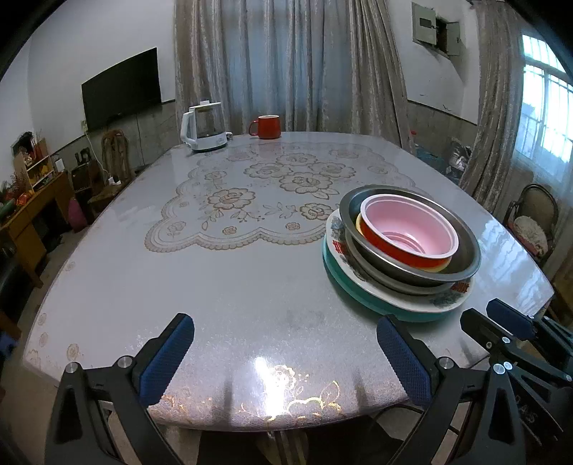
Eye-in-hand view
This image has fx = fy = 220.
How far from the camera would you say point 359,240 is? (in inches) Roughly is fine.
Approximately 7 inches
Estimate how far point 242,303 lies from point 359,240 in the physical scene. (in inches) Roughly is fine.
Approximately 5 inches
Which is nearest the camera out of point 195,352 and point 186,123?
Point 195,352
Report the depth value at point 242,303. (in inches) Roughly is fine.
Approximately 9 inches
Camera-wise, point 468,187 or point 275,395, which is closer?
Point 275,395
